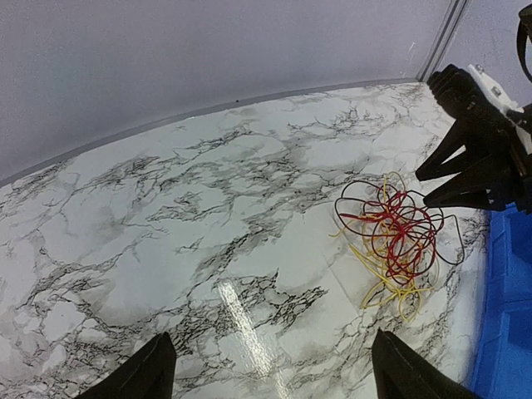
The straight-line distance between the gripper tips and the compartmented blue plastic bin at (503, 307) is 12.0 inches.
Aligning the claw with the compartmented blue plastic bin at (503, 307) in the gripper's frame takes 10.4 inches to the right and 4.5 inches down.
